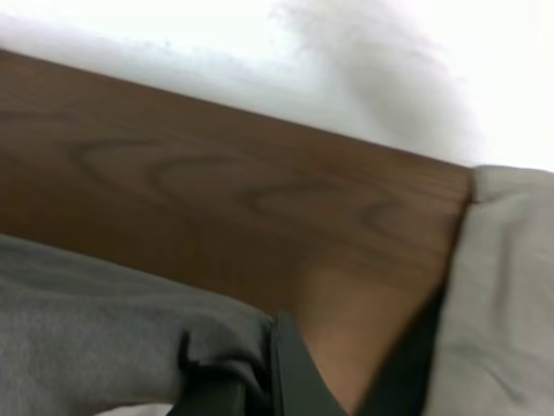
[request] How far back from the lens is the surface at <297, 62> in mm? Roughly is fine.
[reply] 350 millimeters
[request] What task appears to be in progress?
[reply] Possibly handling cloth items
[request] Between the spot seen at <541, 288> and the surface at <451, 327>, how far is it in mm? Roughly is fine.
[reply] 97 millimeters
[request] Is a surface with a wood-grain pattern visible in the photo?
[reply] Yes, it is.
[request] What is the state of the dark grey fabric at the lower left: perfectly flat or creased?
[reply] The dark grey fabric is creased.
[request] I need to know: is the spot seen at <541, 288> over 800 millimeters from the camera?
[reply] nope
